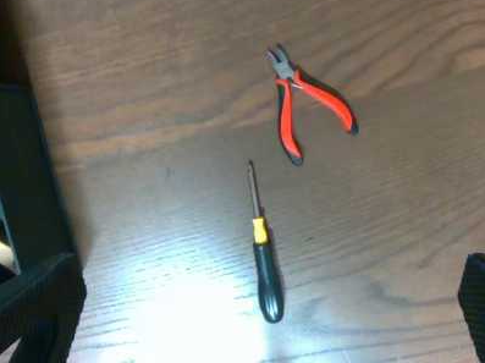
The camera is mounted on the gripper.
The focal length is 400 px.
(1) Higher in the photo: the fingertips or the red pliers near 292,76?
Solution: The red pliers near 292,76
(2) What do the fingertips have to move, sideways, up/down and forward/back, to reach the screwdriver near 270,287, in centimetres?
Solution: right: 0, down: 21, forward: 21
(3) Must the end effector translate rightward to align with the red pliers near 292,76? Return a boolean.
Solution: True
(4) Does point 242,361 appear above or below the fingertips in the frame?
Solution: Below
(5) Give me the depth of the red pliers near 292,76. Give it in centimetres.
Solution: 36
